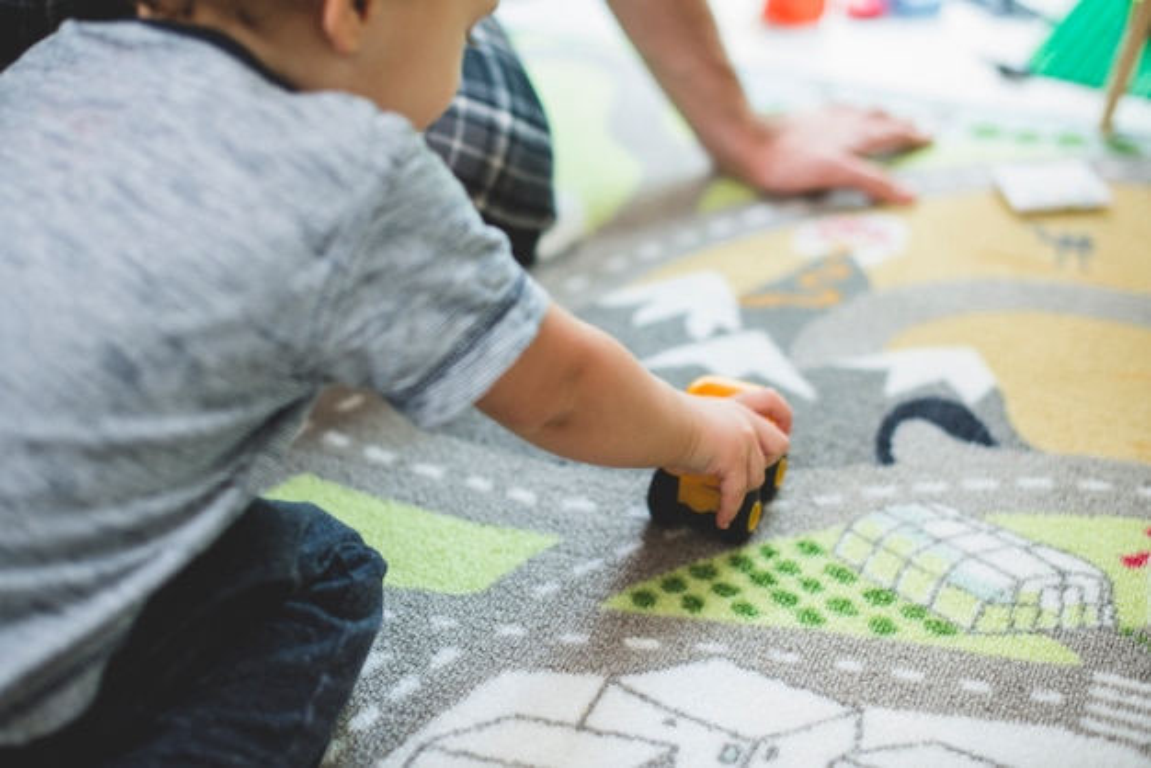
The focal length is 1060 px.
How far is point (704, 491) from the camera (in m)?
0.84
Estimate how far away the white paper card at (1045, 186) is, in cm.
123.1
